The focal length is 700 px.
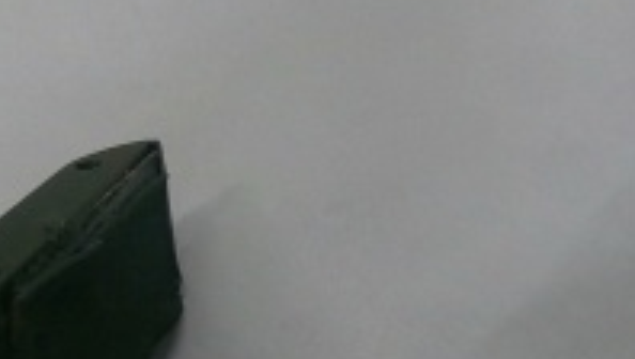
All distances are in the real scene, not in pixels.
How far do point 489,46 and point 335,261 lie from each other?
0.05 m

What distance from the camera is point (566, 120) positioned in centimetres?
11.0

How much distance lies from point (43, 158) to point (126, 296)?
0.04 m

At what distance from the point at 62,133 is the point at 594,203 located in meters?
0.09

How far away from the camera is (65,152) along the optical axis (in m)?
0.12

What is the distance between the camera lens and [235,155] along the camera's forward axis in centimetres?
11.4

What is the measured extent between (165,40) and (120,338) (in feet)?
0.20

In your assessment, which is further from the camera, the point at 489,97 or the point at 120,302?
the point at 489,97

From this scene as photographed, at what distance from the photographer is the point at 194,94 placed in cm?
11.9

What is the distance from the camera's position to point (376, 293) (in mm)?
102

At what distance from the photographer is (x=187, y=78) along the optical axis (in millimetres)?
121

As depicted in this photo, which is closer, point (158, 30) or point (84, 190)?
point (84, 190)

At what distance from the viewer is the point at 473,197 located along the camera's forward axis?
107mm

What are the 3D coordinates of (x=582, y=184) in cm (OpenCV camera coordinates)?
(4.2, 0.1, 10.6)

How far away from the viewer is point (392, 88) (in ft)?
0.38

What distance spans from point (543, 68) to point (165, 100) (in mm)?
63

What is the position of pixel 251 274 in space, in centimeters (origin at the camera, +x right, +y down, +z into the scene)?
(-0.9, 1.4, 10.5)

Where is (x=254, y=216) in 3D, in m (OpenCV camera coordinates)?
(-0.009, 0.006, 0.109)

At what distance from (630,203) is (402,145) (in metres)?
0.04

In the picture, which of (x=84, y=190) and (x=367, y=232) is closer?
(x=84, y=190)

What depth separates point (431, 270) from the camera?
10.2 cm
